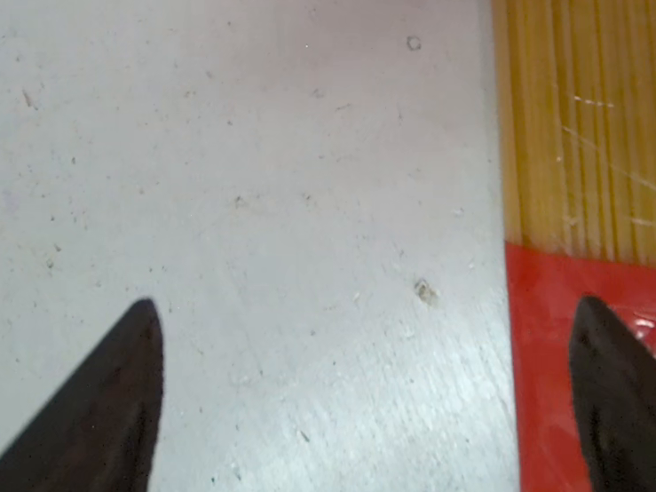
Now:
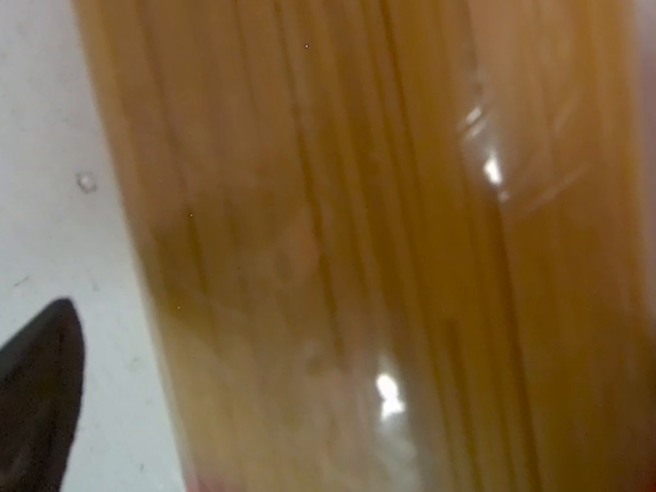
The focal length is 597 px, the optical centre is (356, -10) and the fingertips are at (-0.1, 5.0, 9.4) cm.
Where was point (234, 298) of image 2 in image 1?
[608, 97]
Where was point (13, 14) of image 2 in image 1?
out of view
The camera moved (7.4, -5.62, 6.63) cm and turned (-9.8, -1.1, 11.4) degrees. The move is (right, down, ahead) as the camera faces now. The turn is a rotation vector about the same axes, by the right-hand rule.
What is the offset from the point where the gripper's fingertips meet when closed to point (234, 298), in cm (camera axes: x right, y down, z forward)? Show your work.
In image 1: (608, 97)
Lens distortion: small
With the camera's turn undone = (608, 97) rotated by (9.8, 1.1, -11.4) degrees = (625, -58)
Shift in x = 625 - 234 = 391 px
Pixels from centre = 625 - 356 = 269 px
Depth = (focal length × move right - pixels from centre × move ahead) / shift = (597 × 7.4 - 269 × 6.63) / 391 = (4417.8 - 1783.47) / 391 = 2634.33 / 391 = 6.7 cm
Right of the camera ≈ -1.4 cm
Down from the camera ≈ 3.3 cm
From the fingertips = (right, down, depth) - fingertips = (-1.4, 3.3, 6.7) - (-0.1, 5.0, 9.4) = (-1.3, -1.7, -2.7) cm
If I closed now, would that point be between the fingertips? no
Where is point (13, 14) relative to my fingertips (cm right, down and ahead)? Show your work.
In image 1: out of view, so can't triangulate
Depth ≈ 11.6 cm
Right of the camera = (x - centre x) × depth / focal length = (13 - 356) × 11.6 / 597 = -6.7 cm
Down from the camera = (y - centre y) × depth / focal length = (14 - (-10)) × 11.6 / 597 = 0.5 cm
From the fingertips = (right, down, depth) - fingertips = (-6.7, 0.5, 11.6) - (-0.1, 5.0, 9.4) = (-6.6, -4.5, 2.2) cm
If I closed now, would that point be between the fingertips? no
